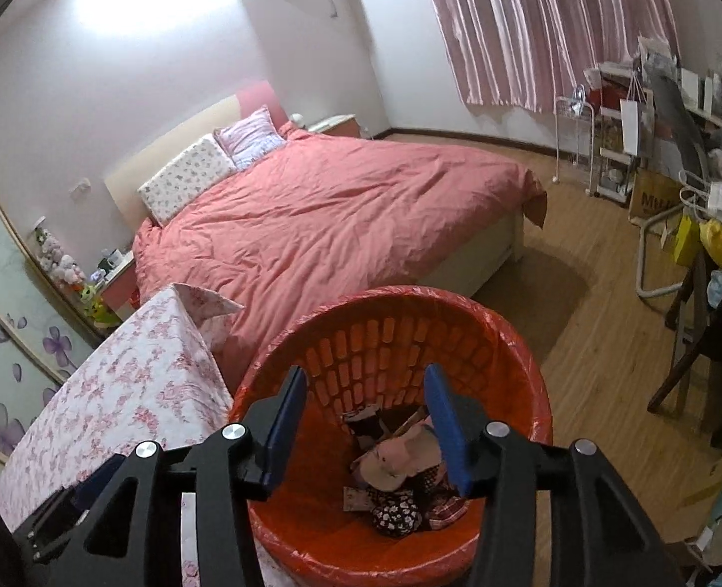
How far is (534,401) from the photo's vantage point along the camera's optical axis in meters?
0.181

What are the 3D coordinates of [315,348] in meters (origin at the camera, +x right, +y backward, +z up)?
(-0.049, -0.330, -0.060)

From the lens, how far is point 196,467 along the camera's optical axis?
6.4cm

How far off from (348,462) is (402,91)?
2.978m

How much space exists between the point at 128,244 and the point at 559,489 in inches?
100.03

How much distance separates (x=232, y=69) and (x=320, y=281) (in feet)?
7.121

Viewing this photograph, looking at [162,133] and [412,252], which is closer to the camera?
[412,252]

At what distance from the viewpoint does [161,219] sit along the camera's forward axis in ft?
5.471

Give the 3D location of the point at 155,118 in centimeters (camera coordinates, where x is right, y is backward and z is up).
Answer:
(-149.4, -158.3, 125.9)

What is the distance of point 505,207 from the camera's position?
87.8 centimetres

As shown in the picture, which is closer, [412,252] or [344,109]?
[412,252]

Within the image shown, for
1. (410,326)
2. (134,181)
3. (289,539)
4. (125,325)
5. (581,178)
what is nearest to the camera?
(289,539)

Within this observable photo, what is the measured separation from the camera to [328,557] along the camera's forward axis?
0.520ft

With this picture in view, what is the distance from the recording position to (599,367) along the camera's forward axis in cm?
76.8

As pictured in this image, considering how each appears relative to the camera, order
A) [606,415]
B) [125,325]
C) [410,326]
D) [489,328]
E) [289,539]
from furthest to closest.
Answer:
[606,415]
[125,325]
[410,326]
[489,328]
[289,539]

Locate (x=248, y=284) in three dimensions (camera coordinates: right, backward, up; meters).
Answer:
(-0.321, -0.842, 0.027)

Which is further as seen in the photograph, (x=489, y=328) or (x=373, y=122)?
(x=373, y=122)

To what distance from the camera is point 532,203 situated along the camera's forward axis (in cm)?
99.8

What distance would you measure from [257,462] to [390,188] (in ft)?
3.335

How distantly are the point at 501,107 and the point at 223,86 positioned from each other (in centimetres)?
211.9

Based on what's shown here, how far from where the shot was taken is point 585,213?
50.09 inches

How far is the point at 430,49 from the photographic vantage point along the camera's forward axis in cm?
188.3

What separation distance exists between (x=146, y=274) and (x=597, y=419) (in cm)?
193.0
